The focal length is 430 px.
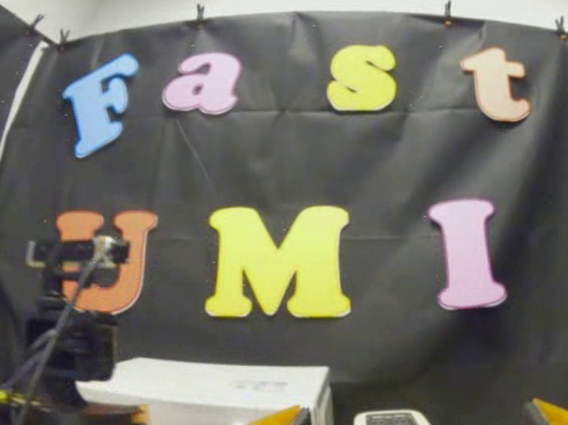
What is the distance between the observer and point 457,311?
908 millimetres

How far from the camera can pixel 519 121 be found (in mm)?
1000

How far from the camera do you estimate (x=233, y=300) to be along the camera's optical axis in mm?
1008

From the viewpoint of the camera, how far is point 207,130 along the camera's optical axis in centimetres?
114.4

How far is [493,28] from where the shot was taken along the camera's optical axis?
1.109m

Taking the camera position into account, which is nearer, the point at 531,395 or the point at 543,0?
the point at 531,395

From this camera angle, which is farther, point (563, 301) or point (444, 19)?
point (444, 19)

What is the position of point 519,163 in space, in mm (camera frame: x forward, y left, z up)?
(955, -595, 154)

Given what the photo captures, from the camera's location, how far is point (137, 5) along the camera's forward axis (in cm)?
169.1

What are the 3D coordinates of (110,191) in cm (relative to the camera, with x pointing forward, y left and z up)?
(107.6, 47.5, 7.0)

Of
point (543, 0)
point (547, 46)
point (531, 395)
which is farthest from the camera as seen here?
point (543, 0)

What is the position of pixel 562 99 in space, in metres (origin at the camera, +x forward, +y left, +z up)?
(0.984, -0.770, 0.397)

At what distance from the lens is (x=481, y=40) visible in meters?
1.100

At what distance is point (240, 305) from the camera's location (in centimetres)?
100.3

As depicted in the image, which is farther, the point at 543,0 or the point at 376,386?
the point at 543,0

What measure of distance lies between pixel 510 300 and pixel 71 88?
141.6 cm

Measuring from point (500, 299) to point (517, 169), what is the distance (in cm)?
38.6

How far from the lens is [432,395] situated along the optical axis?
866mm

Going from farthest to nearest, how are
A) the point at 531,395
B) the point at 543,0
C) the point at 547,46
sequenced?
the point at 543,0, the point at 547,46, the point at 531,395

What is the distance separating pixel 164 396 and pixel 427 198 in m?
0.782

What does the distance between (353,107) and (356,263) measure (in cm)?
48.0

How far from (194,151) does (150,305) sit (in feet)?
1.531

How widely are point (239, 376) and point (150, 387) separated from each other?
0.192 metres
